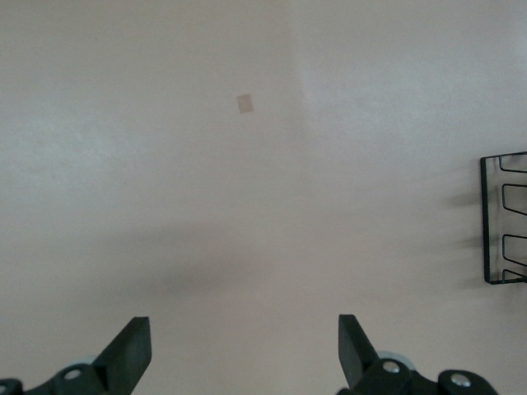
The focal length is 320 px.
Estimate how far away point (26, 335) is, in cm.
60.4
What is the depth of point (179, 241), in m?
0.575
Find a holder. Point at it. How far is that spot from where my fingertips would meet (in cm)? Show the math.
Where the fingertips would meet: at (246, 321), depth ≈ 16.4 cm
Holder: at (502, 222), depth ≈ 55.5 cm
Ahead = object depth − fingertip depth = 55.5 − 16.4 = 39.1 cm
Right of the fingertips ≈ 42.6 cm
Down from the fingertips ≈ -2.4 cm
Straight-line distance = √(ahead² + right² + down²) = √(39.1² + 42.6² + (-2.4)²) = 57.9 cm
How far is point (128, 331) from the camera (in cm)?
13.3
